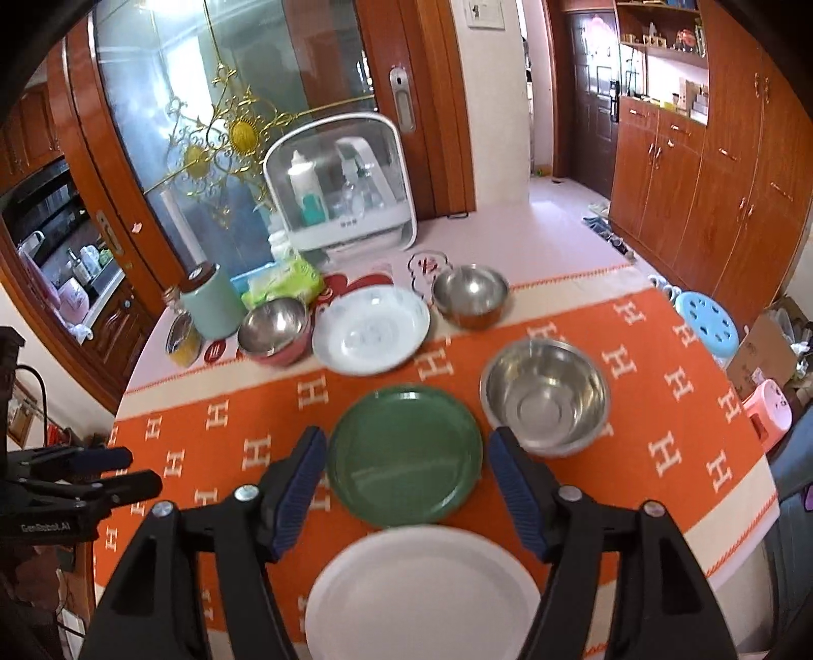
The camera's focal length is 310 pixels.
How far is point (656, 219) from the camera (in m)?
1.35
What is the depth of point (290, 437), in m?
0.38
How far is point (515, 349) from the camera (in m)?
0.35
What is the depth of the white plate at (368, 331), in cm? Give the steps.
Actual size ≈ 17.7 cm
Edges: (312, 340), (429, 320)
Size in the image = √((429 − 312)² + (340 − 320)²) = 119 px
Distance = focal length × actual size / size in the image = 310 × 17.7 / 119 = 46.1 cm
